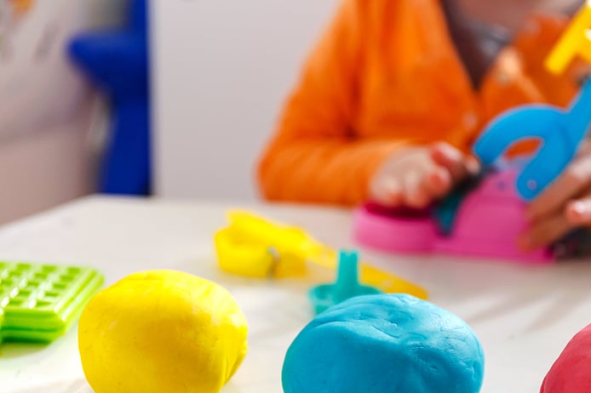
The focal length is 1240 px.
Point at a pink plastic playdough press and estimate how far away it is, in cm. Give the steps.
Location: (467, 232)
Opposite edges: (354, 232), (523, 219)
Size in pixels = sqrt((523 - 354)^2 + (232 - 219)^2) = 169 px
Physical size ≈ 9.0 cm
Depth = focal length * physical size / size in pixels = 1240 * 9.0 / 169 = 66.0 cm
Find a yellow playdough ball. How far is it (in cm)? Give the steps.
Location: (162, 342)
Opposite edges: (80, 354), (247, 328)
Size in pixels = sqrt((247 - 80)^2 + (354 - 328)^2) = 169 px
Physical size ≈ 6.1 cm
Depth = focal length * physical size / size in pixels = 1240 * 6.1 / 169 = 44.8 cm
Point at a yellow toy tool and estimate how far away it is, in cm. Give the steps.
Location: (287, 253)
Opposite edges: (215, 235), (425, 291)
Size in pixels = sqrt((425 - 215)^2 + (291 - 235)^2) = 217 px
Physical size ≈ 10.6 cm
Depth = focal length * physical size / size in pixels = 1240 * 10.6 / 217 = 60.6 cm
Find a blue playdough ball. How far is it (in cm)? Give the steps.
Location: (382, 371)
Opposite edges: (282, 386), (483, 357)
Size in pixels = sqrt((483 - 282)^2 + (386 - 357)^2) = 203 px
Physical size ≈ 7.1 cm
Depth = focal length * physical size / size in pixels = 1240 * 7.1 / 203 = 43.4 cm
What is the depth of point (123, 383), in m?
0.44
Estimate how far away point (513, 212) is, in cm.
65.6
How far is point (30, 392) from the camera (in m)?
0.46
